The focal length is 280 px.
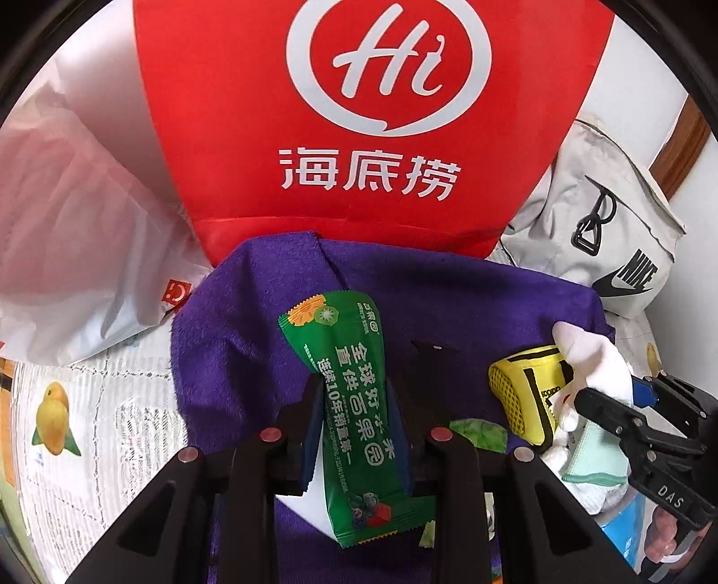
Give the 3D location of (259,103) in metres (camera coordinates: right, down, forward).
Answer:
(-0.041, -0.091, 0.090)

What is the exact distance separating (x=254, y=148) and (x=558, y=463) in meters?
0.25

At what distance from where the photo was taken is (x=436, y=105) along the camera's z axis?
0.09m

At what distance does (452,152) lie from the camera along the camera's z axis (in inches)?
4.66

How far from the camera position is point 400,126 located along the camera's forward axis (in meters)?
0.11

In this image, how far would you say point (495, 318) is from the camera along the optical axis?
0.20 meters

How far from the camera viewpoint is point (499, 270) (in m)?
0.19

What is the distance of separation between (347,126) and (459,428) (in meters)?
0.16

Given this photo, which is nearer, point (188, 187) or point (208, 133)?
point (208, 133)

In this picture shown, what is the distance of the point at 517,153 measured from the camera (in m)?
0.12

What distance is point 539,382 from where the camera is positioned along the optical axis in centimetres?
16.5

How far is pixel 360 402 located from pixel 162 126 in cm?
16.6

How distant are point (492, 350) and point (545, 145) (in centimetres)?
15.0

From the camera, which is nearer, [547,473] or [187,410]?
[547,473]

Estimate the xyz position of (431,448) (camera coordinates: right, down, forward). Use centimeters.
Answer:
(2.3, 4.1, 7.3)

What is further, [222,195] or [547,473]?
[222,195]

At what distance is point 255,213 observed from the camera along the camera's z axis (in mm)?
153

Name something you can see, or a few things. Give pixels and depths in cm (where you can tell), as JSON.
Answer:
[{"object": "white plastic bag", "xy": [76, 216]}, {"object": "yellow pouch", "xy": [525, 391], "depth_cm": 15.4}, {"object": "red paper bag", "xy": [373, 112], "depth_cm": 9.9}, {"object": "purple towel", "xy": [251, 324], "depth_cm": 15.6}, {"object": "green snack packet", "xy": [355, 395], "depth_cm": 11.8}]
